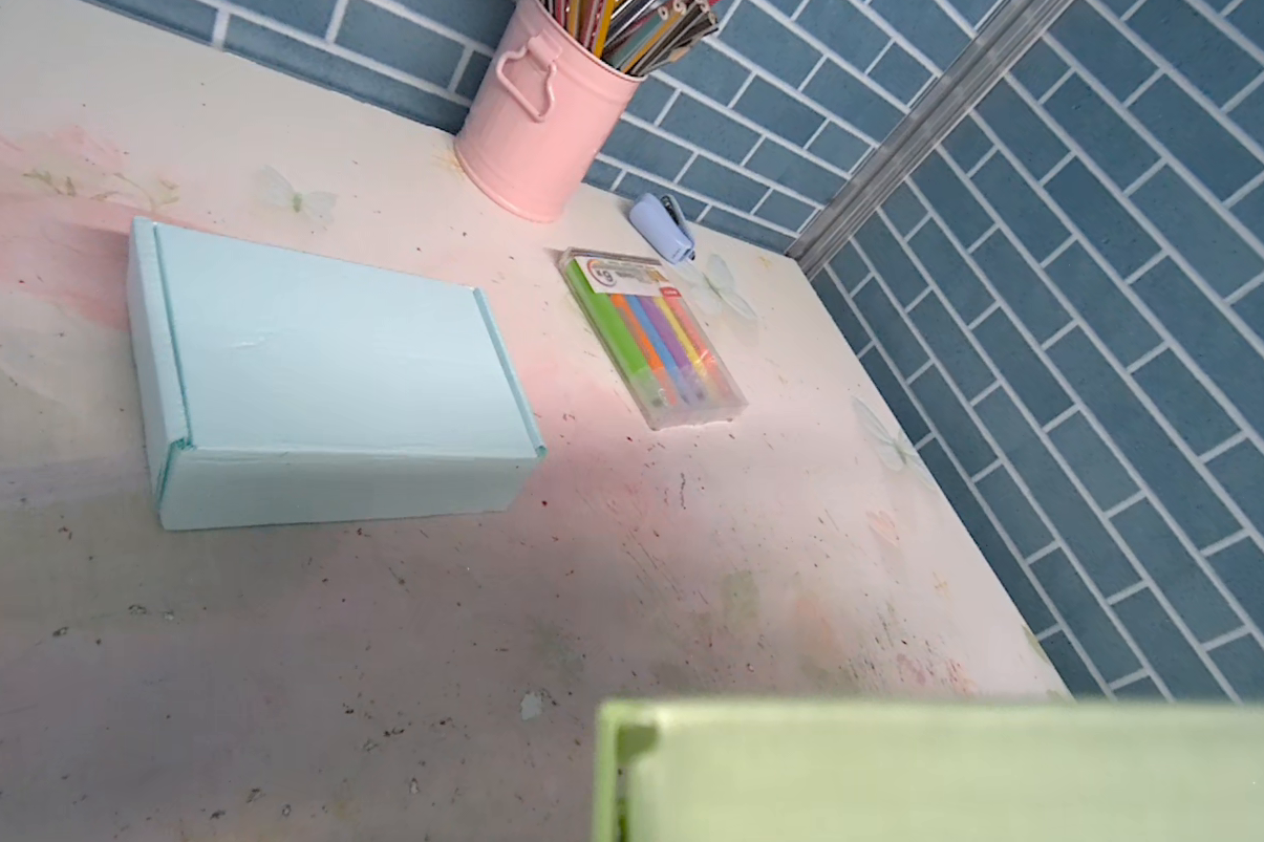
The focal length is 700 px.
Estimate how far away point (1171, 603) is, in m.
0.629
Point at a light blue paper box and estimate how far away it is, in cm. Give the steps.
Position in the image: (330, 395)
Endpoints: (330, 259), (344, 520)
Size in pixels = √((344 - 330)² + (520 - 259)²) = 261 px
True size ≈ 11.1 cm
Distance = focal length · true size / size in pixels = 700 · 11.1 / 261 = 29.8 cm
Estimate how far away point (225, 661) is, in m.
0.246
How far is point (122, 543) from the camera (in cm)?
24.8
